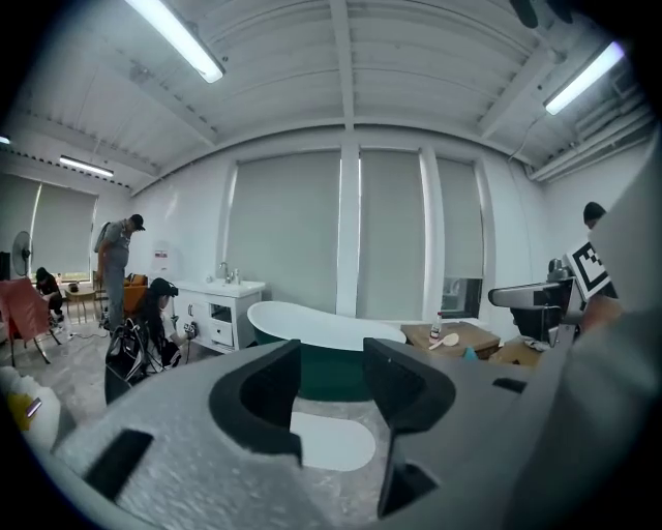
greater camera distance (the point at [233, 319], the point at [341, 320])	The point at [341, 320]
lens-to-point at [439, 269] distance	143 centimeters
estimated depth of the point at [354, 240]	160 centimeters
sensor-to-point at [331, 318] distance	153 centimeters
the point at [231, 283] range from camera	167 centimeters
straight-line distance the point at [450, 319] to the point at [439, 269]	77 centimeters
